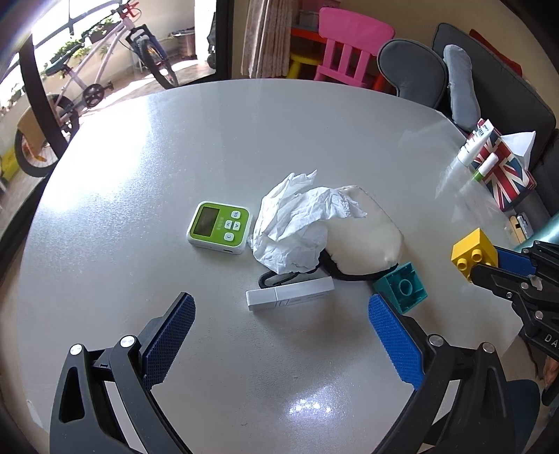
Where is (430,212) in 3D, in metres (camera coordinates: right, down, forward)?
(0.170, -0.028, 0.205)

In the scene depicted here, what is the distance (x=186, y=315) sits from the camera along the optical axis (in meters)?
0.097

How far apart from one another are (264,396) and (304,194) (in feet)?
0.431

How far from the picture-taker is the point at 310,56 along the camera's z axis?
3.026 ft

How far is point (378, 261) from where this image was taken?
0.150 meters

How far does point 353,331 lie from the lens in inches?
5.47

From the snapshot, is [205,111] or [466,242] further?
[205,111]

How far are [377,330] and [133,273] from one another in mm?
174

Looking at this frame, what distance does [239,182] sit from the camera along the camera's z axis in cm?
19.1

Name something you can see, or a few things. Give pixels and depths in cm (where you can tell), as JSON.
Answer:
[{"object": "yellow brick", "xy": [472, 249]}, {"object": "green timer", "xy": [219, 227], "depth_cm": 15.8}, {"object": "cream pouch", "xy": [367, 240], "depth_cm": 15.7}, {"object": "crumpled white tissue", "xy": [297, 220], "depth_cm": 11.4}]

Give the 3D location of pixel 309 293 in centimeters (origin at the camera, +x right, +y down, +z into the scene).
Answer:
(1.7, 3.5, 13.0)

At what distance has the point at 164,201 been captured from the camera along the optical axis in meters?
0.173

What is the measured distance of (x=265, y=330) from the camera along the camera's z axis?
134mm

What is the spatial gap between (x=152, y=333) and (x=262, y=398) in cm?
8.7

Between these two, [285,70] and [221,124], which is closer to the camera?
[221,124]

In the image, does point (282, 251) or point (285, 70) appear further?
point (285, 70)

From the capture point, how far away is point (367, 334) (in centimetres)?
13.9

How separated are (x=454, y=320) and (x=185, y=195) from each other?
0.929 ft
